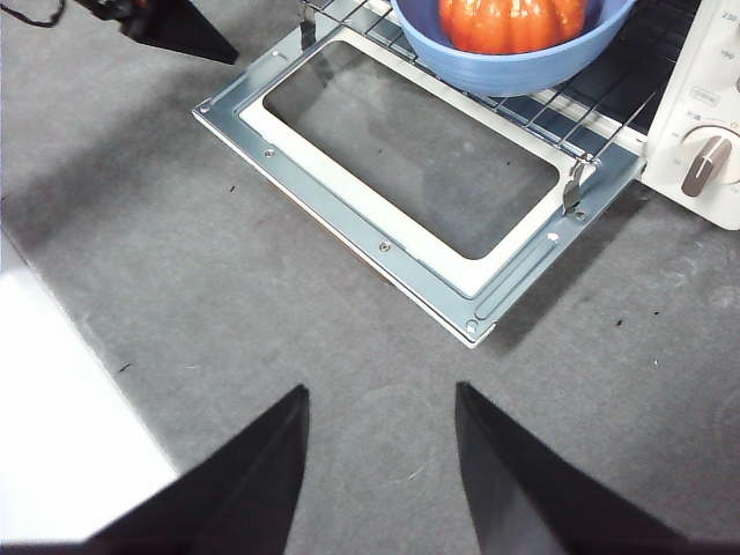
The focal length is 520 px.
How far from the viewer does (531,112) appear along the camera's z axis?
0.358 meters

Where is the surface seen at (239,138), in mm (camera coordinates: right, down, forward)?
(-104, -103, 390)

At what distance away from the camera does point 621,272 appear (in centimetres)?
34.0

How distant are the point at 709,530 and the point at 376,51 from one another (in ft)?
1.334

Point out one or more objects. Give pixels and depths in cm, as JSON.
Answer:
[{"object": "bare table", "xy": [172, 266], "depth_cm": 39.7}, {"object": "pumpkin", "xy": [509, 20], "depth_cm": 28.1}]

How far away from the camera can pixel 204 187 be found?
426 millimetres

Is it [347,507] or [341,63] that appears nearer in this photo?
[347,507]

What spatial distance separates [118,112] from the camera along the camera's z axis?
480 mm

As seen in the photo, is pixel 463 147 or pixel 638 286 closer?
pixel 638 286

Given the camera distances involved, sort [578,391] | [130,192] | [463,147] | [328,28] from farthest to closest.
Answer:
[328,28]
[130,192]
[463,147]
[578,391]

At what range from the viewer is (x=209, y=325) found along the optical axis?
1.214 feet

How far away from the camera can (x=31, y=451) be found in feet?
1.145

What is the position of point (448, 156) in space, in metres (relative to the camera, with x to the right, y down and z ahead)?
(0.053, -0.092, 0.403)

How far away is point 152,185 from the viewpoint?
1.427ft

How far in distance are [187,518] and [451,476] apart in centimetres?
25.4

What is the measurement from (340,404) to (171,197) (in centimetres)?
22.7

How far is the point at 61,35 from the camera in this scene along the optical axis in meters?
0.547

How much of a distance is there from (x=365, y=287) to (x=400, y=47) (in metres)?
0.206
